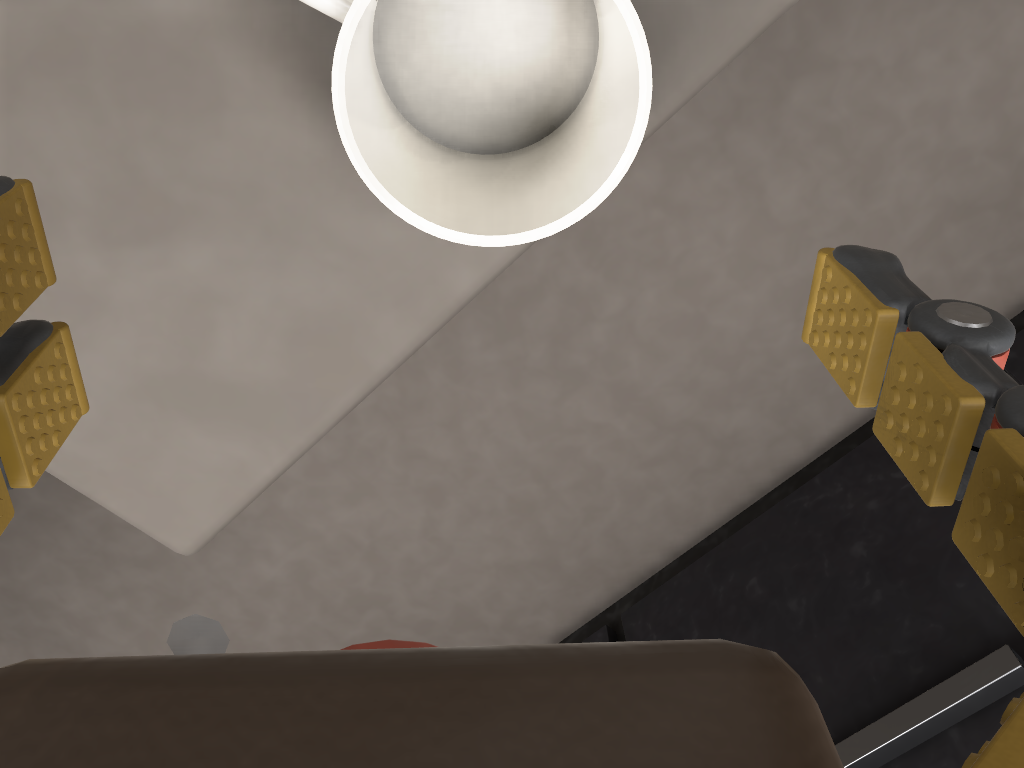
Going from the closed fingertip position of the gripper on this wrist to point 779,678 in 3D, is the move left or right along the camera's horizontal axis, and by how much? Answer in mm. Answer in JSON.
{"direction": "right", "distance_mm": 22}

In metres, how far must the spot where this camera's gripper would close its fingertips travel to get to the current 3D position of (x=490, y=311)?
1.113

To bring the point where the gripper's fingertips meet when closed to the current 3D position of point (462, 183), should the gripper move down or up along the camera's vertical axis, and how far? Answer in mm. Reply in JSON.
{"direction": "up", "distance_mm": 60}

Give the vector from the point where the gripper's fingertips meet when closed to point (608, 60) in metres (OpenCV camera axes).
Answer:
(0.048, -0.104, 0.178)

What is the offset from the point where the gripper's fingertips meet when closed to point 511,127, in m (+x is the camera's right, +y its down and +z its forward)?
(0.012, -0.089, 0.214)

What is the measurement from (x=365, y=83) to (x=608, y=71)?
0.292 ft

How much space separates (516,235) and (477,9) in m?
0.103

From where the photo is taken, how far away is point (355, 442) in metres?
1.377

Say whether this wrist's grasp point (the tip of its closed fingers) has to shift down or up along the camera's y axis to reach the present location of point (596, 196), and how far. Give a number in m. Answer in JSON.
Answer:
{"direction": "up", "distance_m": 0.046}

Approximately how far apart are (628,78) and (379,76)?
11.0 centimetres

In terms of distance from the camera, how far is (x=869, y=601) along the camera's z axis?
116.7 cm

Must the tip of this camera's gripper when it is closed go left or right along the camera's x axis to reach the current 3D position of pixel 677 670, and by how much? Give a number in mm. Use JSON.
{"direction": "right", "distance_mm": 18}

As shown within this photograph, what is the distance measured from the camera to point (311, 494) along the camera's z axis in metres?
1.422

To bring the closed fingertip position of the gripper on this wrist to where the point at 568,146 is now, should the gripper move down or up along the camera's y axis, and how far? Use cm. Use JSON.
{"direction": "up", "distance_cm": 7.5}

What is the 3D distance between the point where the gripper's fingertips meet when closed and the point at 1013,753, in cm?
11.6

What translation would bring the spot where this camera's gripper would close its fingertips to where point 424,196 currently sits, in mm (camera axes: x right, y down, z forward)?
(-18, -50, 160)

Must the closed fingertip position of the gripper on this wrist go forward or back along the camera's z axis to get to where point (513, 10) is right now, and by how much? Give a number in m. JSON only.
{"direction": "forward", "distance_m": 0.191}

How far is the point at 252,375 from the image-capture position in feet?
1.450

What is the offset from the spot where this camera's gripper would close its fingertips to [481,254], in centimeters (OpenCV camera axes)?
(-0.1, -4.2, 24.8)

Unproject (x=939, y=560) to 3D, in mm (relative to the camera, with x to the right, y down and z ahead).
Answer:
(517, 214, 1131)
